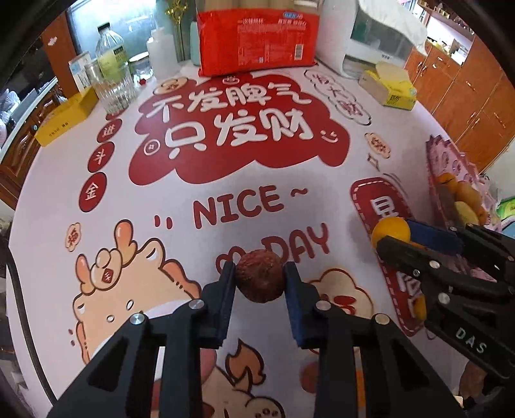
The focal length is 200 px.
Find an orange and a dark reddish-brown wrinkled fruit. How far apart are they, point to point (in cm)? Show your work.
Orange: at (394, 227), depth ≈ 11.9 cm
Dark reddish-brown wrinkled fruit: at (260, 280), depth ≈ 10.4 cm
Offset across the image ≈ 10.3 cm
Depth offset = 11.9 − 10.4 = 1.5 cm
Total distance = √(offset across the image² + depth offset²) = √(10.3² + 1.5²) = 10.4 cm
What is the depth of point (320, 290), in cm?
16.9
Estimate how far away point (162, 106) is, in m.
0.276
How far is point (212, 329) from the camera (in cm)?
6.9
